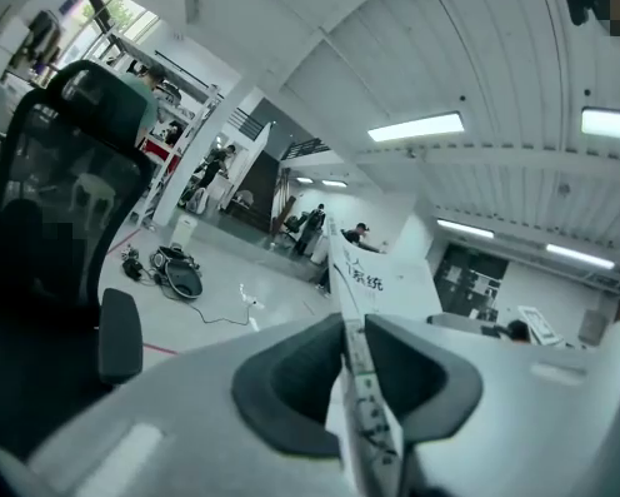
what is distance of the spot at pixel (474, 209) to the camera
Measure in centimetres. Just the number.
274.6

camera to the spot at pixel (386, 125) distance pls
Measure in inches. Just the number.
65.6

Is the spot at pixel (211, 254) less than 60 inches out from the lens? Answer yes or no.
no

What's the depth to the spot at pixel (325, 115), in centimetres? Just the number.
275.2

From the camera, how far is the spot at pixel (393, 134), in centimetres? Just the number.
174.4

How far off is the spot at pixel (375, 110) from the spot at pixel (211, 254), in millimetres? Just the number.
3026

